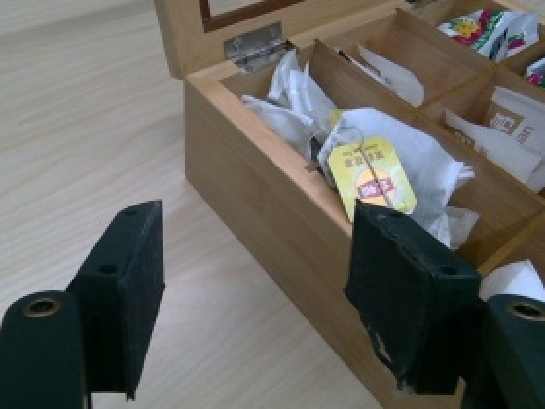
Input: Estimate the true distance between the spot at pixel [401, 203] and the spot at pixel [361, 197].
Output: 1.6 centimeters
Input: From this vantage point, how far off is the spot at pixel [507, 148]?
[A] 22.3 centimeters
[B] 10.8 centimeters
Output: [A] 22.3 centimeters
Input: In this picture, how far from the camera is the spot at pixel [331, 244]?
[A] 25.6 centimeters
[B] 17.1 centimeters
Output: [B] 17.1 centimeters
Input: Less than 10 centimeters between the lens and the spot at pixel [193, 390]?
[A] Yes
[B] No
Output: [B] No
Input: For the log: distance between the spot at pixel [361, 106] and the spot at pixel [507, 148]?
[A] 11.0 centimeters
[B] 4.9 centimeters
[C] 7.4 centimeters
[D] 16.5 centimeters
Output: [C] 7.4 centimeters
Input: Hey, which is nearer the camera, the spot at pixel [361, 106] or the spot at pixel [401, 203]?
[A] the spot at pixel [401, 203]
[B] the spot at pixel [361, 106]
Output: [A] the spot at pixel [401, 203]
